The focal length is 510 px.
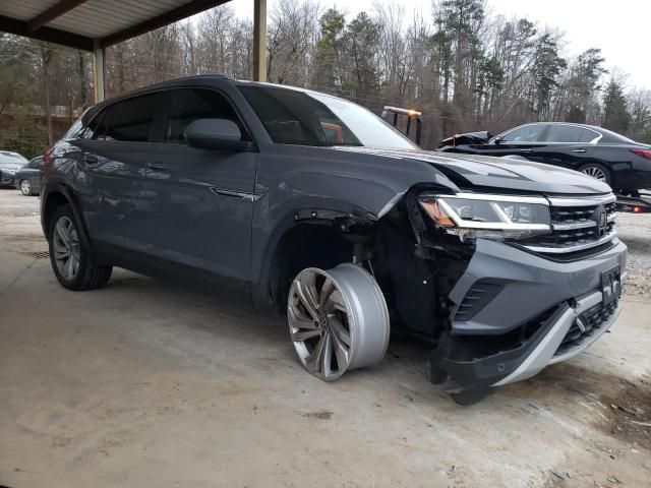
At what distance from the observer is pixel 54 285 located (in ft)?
16.6

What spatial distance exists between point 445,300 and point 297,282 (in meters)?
0.88

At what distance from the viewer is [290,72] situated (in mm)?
29766

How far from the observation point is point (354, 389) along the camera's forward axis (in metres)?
2.87

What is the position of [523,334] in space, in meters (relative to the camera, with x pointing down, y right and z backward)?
(0.43, 0.93, -2.40)

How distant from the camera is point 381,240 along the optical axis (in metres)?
2.86

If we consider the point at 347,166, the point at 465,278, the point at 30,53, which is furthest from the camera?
the point at 30,53

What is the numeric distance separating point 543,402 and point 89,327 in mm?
3130

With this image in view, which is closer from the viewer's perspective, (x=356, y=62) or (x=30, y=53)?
(x=30, y=53)

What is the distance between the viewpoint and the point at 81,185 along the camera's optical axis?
4.46 meters

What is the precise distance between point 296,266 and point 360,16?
137 feet

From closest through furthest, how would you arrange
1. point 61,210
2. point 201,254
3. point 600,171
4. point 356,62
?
1. point 201,254
2. point 61,210
3. point 600,171
4. point 356,62

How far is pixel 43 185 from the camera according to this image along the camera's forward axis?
5.02 m

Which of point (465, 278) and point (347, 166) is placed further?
point (347, 166)

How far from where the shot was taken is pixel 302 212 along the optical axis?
9.22 ft

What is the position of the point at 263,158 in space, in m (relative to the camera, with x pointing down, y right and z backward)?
(-0.51, -0.37, -3.05)

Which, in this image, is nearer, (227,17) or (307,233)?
(307,233)

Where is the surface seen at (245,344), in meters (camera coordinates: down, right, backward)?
(0.69, -0.55, -3.55)

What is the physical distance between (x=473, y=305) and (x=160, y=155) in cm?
249

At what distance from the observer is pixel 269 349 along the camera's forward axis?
3.46m

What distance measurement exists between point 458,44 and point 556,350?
4774 cm

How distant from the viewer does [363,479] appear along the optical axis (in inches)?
82.5

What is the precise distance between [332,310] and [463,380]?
80 cm
